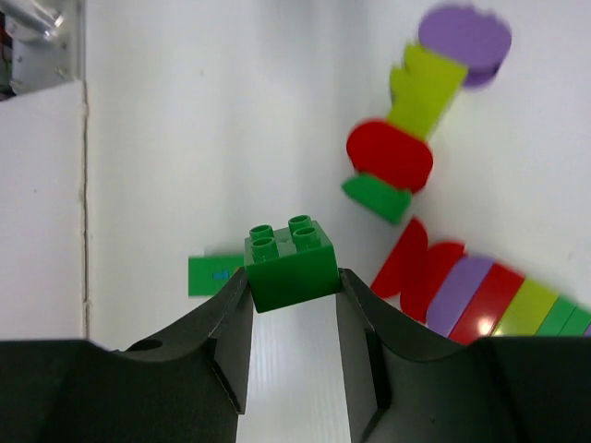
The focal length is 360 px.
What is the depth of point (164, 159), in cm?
33.8
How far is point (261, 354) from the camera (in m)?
0.293
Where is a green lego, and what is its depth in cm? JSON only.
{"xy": [290, 262], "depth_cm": 12.5}
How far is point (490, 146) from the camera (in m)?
0.265
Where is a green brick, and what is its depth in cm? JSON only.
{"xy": [563, 308], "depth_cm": 20.7}
